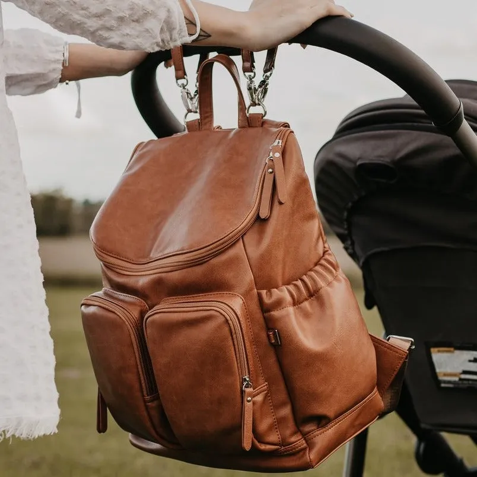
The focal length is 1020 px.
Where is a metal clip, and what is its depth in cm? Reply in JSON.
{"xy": [257, 90], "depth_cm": 118.9}
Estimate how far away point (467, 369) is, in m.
1.42
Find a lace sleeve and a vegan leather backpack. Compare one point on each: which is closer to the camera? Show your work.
Lace sleeve: pixel (31, 61), depth ≈ 126.9 cm
Vegan leather backpack: pixel (229, 302), depth ≈ 111.5 cm
Depths: 111.5 < 126.9
Closer: vegan leather backpack
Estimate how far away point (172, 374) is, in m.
1.14
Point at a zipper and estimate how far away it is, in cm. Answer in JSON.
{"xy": [221, 245], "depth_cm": 112.7}
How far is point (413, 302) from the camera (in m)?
1.47
